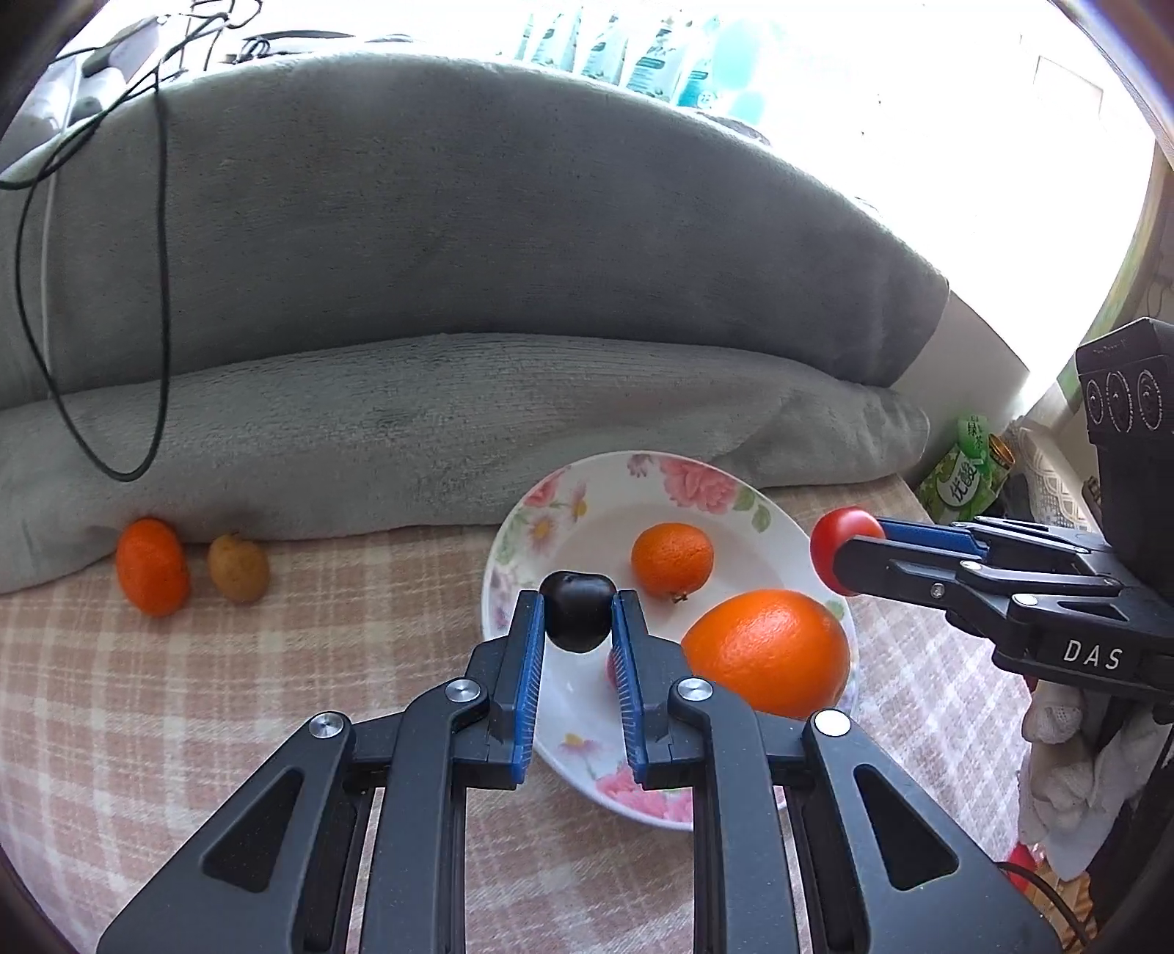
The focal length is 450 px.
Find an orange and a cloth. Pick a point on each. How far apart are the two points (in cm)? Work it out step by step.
Orange: at (776, 647), depth ~ 13.7 cm
Cloth: at (438, 428), depth ~ 17.9 cm
Gap across the image ~ 14.8 cm
Depth gap = 17.9 - 13.7 = 4.2 cm
Total distance = sqrt(gap across the image**2 + depth gap**2) = sqrt(14.8**2 + 4.2**2) = 15.4 cm
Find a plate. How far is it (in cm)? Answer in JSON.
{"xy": [585, 514], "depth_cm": 20.9}
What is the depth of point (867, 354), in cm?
30.4
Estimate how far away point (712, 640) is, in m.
0.149
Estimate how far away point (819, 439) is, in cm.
28.1
